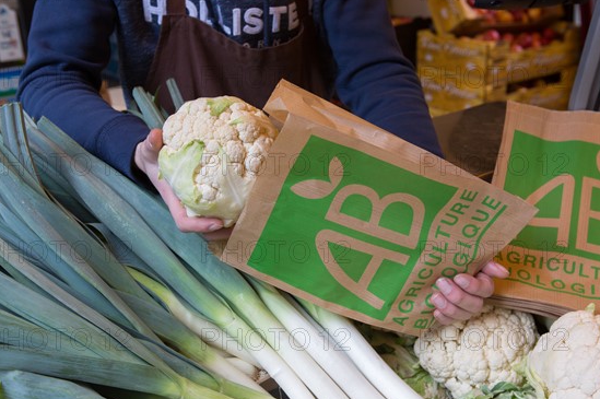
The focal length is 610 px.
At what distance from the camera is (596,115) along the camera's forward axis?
1060 mm

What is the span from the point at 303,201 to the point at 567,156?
20.8 inches

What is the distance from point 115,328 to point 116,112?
459mm

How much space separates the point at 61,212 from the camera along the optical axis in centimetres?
88

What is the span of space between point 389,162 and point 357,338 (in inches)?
11.9

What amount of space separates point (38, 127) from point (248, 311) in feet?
1.54

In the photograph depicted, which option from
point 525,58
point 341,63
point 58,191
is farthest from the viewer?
point 525,58

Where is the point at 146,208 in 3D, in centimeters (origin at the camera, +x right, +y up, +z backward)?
(-24, -1, -95)

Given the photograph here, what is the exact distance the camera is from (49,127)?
101 cm

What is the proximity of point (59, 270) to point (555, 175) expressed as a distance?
0.81 m

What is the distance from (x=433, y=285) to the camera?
2.91 feet

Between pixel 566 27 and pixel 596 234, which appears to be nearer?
pixel 596 234

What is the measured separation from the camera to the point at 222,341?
0.92m

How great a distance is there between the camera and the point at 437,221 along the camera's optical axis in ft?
2.68

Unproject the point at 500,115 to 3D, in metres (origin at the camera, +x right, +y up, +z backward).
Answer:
(0.60, 0.25, -1.85)

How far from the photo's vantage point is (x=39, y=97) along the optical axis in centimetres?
120

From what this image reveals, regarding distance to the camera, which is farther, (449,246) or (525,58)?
(525,58)

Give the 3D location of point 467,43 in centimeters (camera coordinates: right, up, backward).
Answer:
(95, 89, -346)

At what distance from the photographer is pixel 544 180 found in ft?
3.45

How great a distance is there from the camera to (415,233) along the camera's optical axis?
827mm

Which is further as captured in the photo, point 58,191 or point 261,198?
point 58,191

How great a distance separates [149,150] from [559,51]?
3320 mm

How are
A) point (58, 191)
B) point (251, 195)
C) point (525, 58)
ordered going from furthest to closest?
point (525, 58)
point (58, 191)
point (251, 195)
